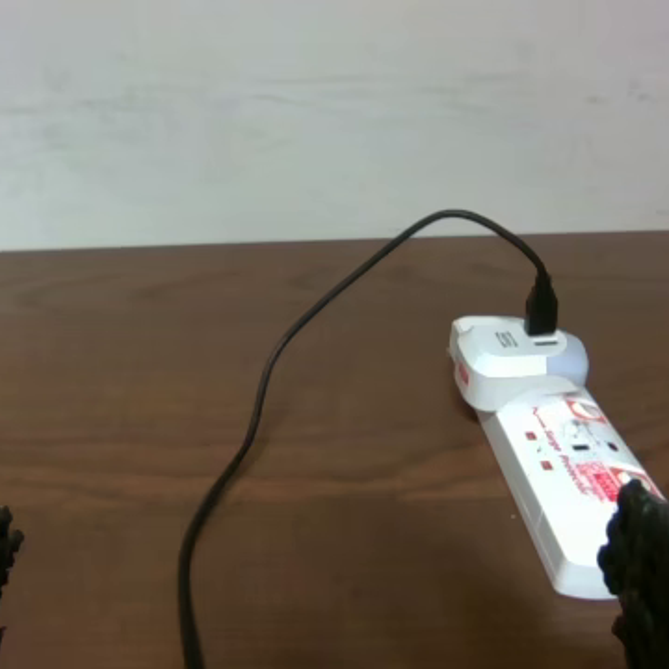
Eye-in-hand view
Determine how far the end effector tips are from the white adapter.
25.5 cm
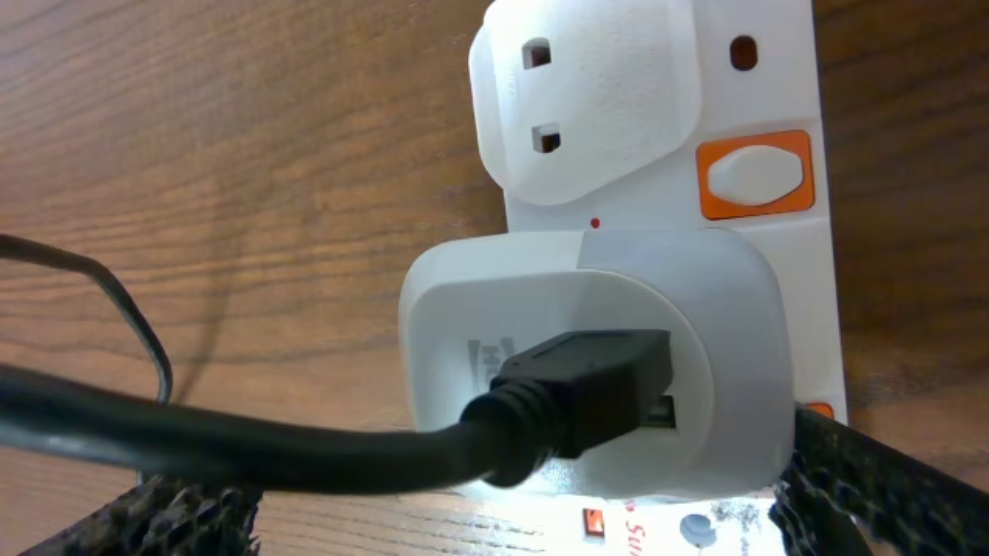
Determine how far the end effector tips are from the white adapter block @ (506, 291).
3.5 cm
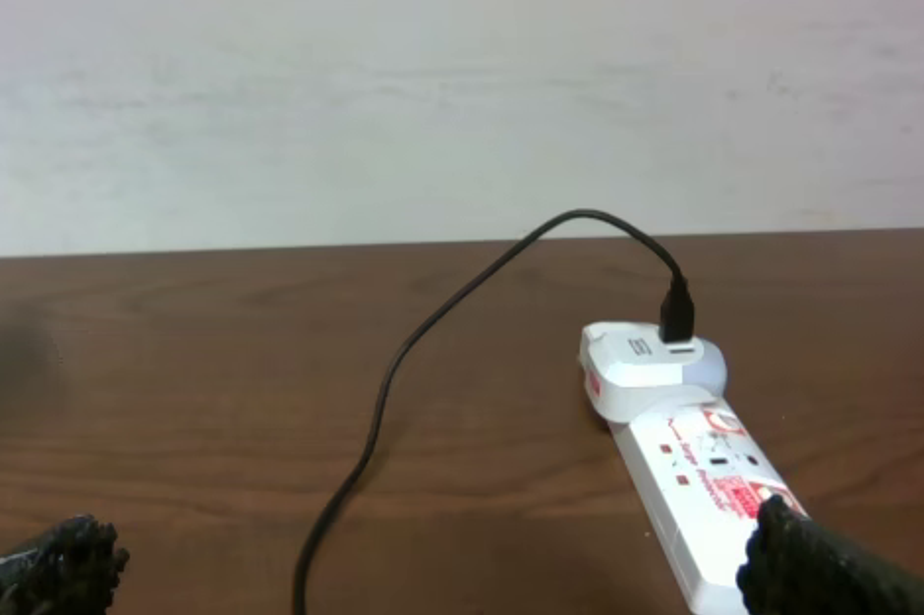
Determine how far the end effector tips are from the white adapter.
25.1 cm
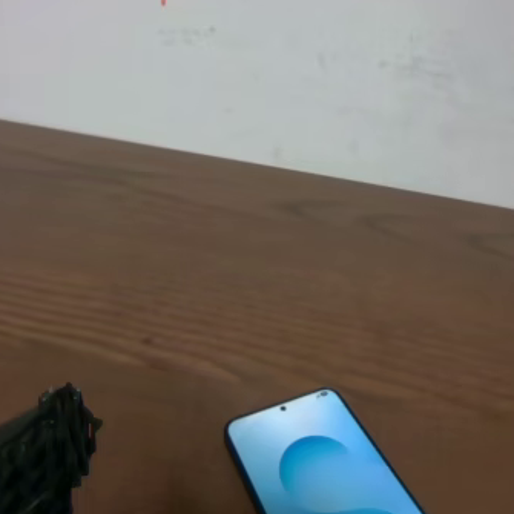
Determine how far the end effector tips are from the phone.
18.4 cm
